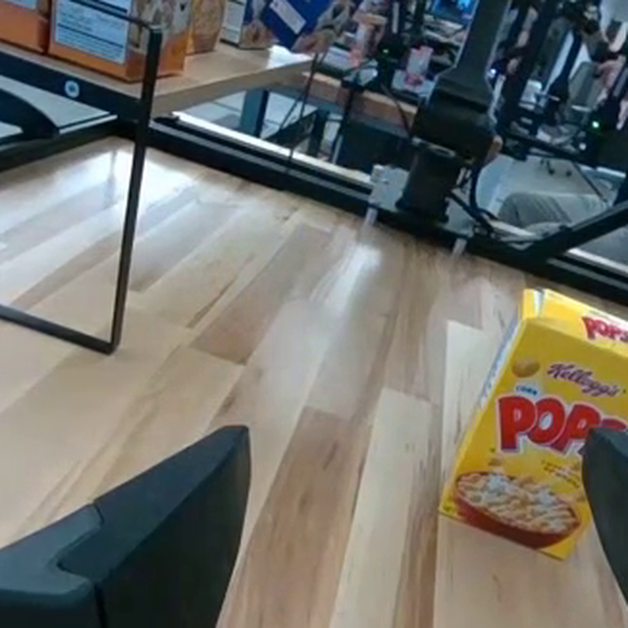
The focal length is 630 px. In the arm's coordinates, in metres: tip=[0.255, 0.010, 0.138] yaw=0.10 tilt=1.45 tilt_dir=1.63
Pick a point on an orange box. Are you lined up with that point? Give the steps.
Orange box: at (10, 27)
Where the gripper would land if lowered vertically: below the picture
Offset right in the picture: about -0.197 m
Offset up in the picture: about 0.251 m
Picture right, in the arm's axes = (cos(yaw), sin(yaw)) = (cos(0.10), sin(0.10)) = (0.995, 0.100)
Picture up, in the arm's axes = (-sin(yaw), cos(yaw)) = (-0.100, 0.995)
Move = offset right * picture right + offset up * picture up = -0.197 * (0.995, 0.100) + 0.251 * (-0.100, 0.995) = (-0.221, 0.230) m
Goal = tip + move = (0.255, 0.010) + (-0.221, 0.230) = (0.034, 0.240) m
Distance to move = sqrt((-0.221)^2 + 0.230^2) = 0.319 m
Lined up (within 0.02 m)? 0.319 >= 0.02, so no
